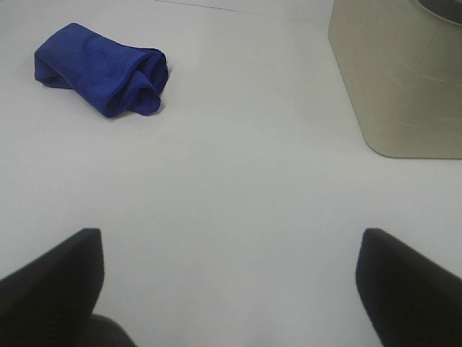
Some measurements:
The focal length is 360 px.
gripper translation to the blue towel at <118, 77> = 5.6 inches left, 0.2 inches up, 15.3 inches forward
